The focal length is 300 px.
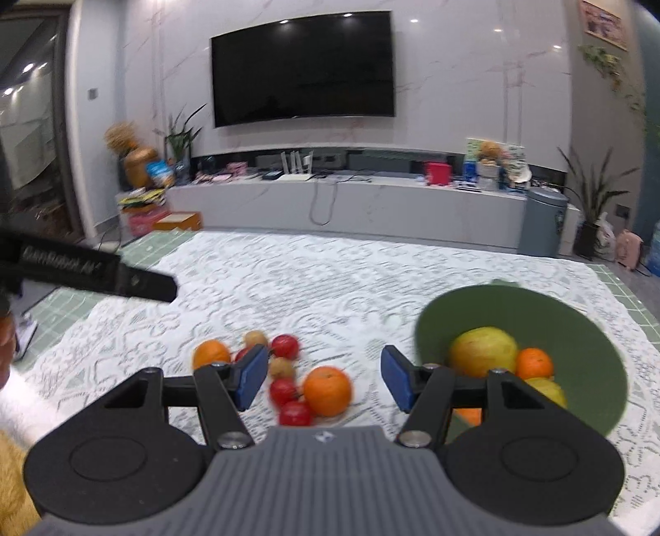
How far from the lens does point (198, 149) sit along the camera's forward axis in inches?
83.05

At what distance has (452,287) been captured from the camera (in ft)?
1.451

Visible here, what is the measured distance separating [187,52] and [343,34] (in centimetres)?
122.2

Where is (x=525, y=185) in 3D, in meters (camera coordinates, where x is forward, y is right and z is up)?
(1.536, 1.222, 0.559)

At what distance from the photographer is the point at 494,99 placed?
1.456 m

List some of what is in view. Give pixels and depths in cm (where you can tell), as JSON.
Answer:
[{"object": "small orange fruit", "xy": [533, 363], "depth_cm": 23.2}, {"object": "yellow fruit", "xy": [547, 392]}, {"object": "large yellow-green pear-like fruit", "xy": [483, 351], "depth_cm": 24.0}]

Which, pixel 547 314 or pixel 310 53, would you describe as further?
pixel 310 53

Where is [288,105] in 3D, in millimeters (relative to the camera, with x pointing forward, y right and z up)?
(1729, -232, 1083)

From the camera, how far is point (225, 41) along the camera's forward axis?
157.4cm

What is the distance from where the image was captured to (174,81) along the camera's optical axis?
1.849m

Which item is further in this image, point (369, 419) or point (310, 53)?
point (310, 53)

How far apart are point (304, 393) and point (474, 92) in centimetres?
196.2

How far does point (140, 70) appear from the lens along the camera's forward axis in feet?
6.087

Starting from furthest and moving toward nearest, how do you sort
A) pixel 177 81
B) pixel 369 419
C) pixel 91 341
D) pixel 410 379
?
pixel 177 81 → pixel 91 341 → pixel 369 419 → pixel 410 379

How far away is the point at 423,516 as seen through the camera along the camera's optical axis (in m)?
0.034

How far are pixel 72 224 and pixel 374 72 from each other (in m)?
2.720

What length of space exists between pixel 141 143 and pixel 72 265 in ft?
9.258

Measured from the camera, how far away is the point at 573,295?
15.73 inches
